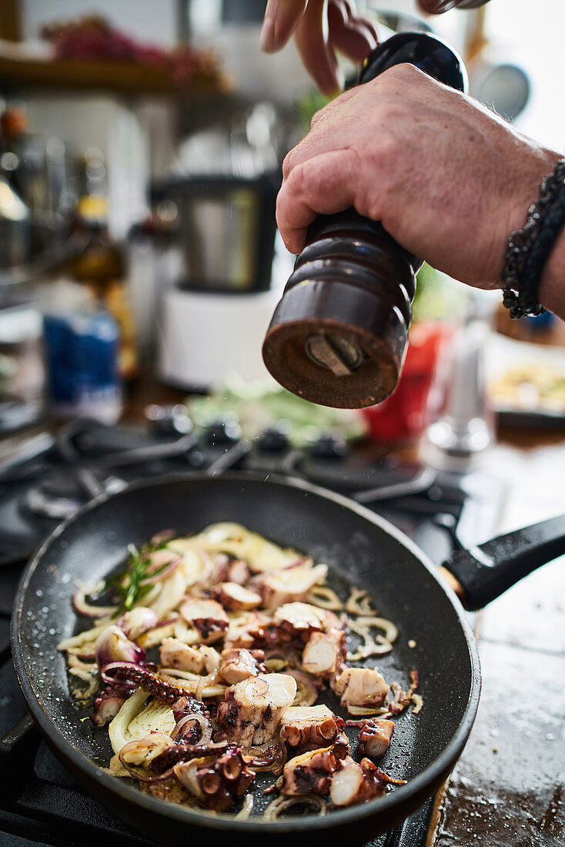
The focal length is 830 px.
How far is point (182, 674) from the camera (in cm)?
51.1
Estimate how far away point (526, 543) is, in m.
0.53
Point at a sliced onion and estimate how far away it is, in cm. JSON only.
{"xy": [294, 801], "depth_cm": 42.8}
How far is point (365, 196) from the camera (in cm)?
40.6
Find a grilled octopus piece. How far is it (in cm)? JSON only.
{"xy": [146, 683], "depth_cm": 47.2}
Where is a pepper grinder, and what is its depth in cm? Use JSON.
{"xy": [354, 279], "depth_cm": 37.5}
